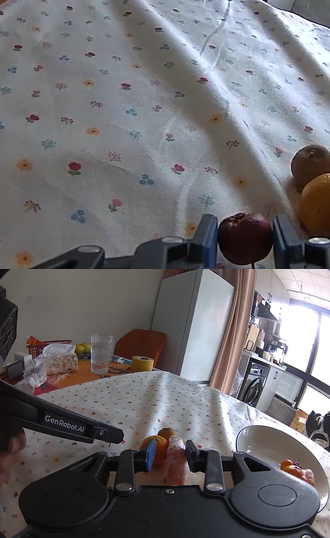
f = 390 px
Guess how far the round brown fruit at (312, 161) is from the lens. 21.6 cm
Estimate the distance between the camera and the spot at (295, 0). 266.2 cm
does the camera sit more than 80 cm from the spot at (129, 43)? no
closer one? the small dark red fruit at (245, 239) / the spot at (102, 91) the small dark red fruit at (245, 239)
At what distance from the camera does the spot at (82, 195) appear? 18.4 cm
